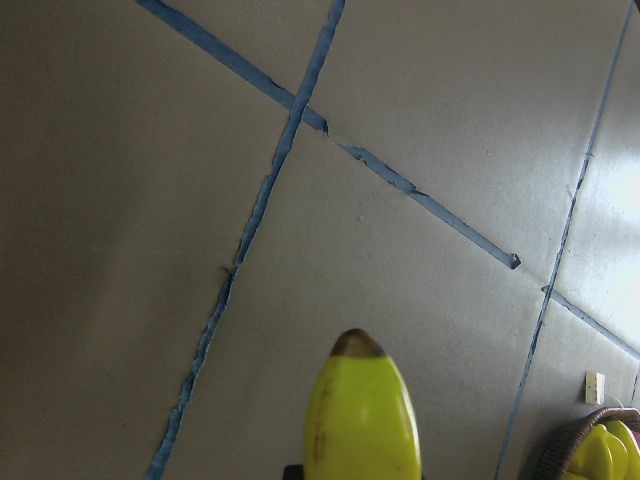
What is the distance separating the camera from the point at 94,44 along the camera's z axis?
0.216 metres

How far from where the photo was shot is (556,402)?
58.0 cm

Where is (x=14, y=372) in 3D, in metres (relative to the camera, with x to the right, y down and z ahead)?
(-0.139, 0.059, 0.210)

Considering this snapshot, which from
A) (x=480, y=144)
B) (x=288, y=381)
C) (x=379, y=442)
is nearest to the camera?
(x=379, y=442)

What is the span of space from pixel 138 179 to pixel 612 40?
0.602 meters

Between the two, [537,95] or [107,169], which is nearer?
[107,169]

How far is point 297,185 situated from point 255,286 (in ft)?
0.227

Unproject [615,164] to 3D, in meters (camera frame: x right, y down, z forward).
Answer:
(0.390, -0.104, 0.614)

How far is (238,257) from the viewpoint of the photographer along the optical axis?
0.276m

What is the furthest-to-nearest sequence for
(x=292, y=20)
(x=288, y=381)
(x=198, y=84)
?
1. (x=288, y=381)
2. (x=292, y=20)
3. (x=198, y=84)

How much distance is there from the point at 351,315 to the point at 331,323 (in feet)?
0.064

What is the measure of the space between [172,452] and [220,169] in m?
0.163

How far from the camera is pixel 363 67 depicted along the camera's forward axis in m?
0.320

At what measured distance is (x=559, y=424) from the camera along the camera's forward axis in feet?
1.942

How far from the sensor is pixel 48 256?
214 millimetres

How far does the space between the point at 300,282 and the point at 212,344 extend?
0.228ft

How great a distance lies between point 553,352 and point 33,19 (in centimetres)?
58.7

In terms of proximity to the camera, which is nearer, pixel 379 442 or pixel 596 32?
pixel 379 442

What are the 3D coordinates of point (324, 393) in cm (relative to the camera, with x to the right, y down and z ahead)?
(0.1, 4.3, 13.2)

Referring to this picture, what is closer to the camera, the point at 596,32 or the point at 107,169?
the point at 107,169

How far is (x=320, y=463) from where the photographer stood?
12.7 centimetres

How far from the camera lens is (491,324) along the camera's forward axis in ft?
1.521

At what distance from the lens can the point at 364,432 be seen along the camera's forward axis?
125 millimetres
